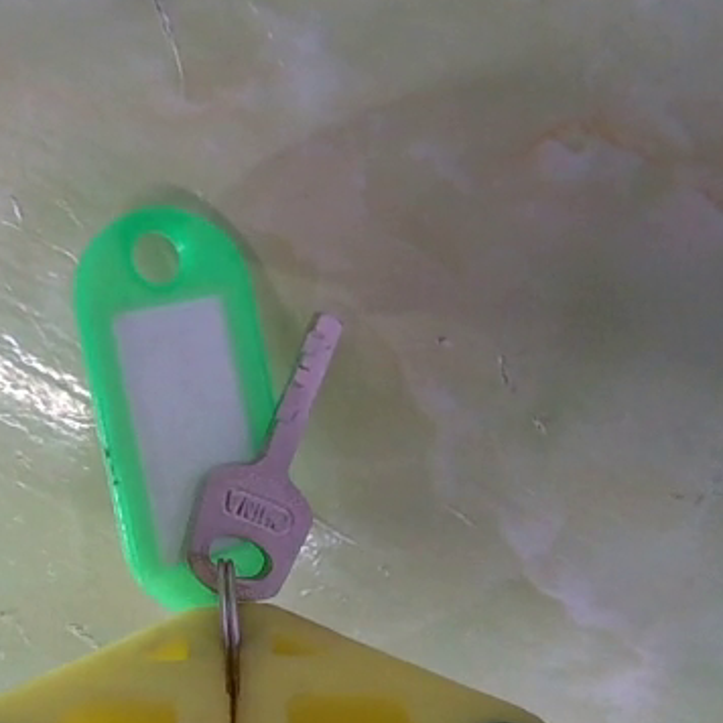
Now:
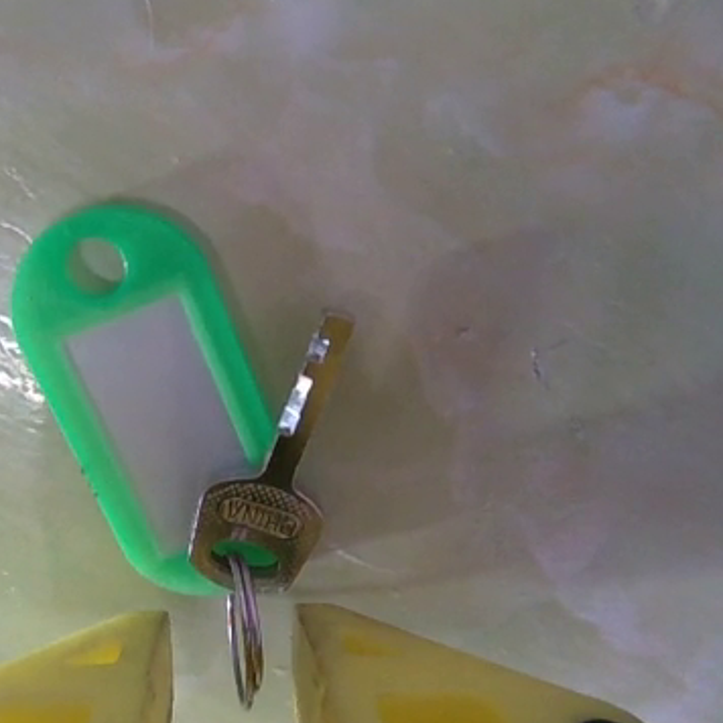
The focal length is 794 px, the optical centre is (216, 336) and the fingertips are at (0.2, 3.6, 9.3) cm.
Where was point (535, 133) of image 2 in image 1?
[499, 175]
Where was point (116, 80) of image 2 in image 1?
[152, 129]
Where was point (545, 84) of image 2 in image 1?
[507, 136]
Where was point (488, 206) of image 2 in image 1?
[461, 235]
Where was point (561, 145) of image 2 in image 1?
[521, 186]
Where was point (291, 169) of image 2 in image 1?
[296, 203]
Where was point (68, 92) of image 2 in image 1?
[111, 138]
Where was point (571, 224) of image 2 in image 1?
[531, 251]
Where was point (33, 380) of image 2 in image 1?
[79, 373]
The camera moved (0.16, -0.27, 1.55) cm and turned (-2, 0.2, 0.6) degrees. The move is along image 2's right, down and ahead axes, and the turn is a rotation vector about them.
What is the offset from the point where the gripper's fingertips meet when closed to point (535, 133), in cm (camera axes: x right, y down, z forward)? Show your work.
Match in image 1: (499, 175)
Lens distortion: small
Corrected for the turn = (499, 175) rotated by (2, -0.2, -0.6) degrees = (496, 143)
Disparity in x = 496 - 535 = -39 px
Pixels from centre = 496 - 216 = 280 px
Depth = (focal length * move right - pixels from centre * move ahead) / disparity = (794 * 0.16 - 280 * 1.55) / (-39) = (127.04 - 434) / (-39) = -306.96 / (-39) = 7.9 cm
Right of the camera = (x - centre x) * depth / focal length = (535 - 216) * 7.9 / 794 = 3.2 cm
Down from the camera = (y - centre y) * depth / focal length = (133 - 336) * 7.9 / 794 = -2.0 cm
From the fingertips = (right, down, depth) - fingertips = (3.2, -2.0, 7.9) - (0.2, 3.6, 9.3) = (3.0, -5.6, -1.4) cm
Between the fingers? no
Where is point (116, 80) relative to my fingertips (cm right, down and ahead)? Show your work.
Match in image 1: (152, 129)
Lens distortion: small
Corrected for the turn = (152, 129) rotated by (2, -0.2, -0.6) degrees = (146, 100)
Disparity in x = 146 - 116 = 30 px
Pixels from centre = 146 - 216 = -70 px
Depth = (focal length * move right - pixels from centre * move ahead) / disparity = (794 * 0.16 - (-70) * 1.55) / 30 = (127.04 - (-108.5)) / 30 = 235.54 / 30 = 7.9 cm
Right of the camera = (x - centre x) * depth / focal length = (116 - 216) * 7.9 / 794 = -1.0 cm
Down from the camera = (y - centre y) * depth / focal length = (80 - 336) * 7.9 / 794 = -2.5 cm
From the fingertips = (right, down, depth) - fingertips = (-1.0, -2.5, 7.9) - (0.2, 3.6, 9.3) = (-1.2, -6.1, -1.4) cm
Between the fingers? no
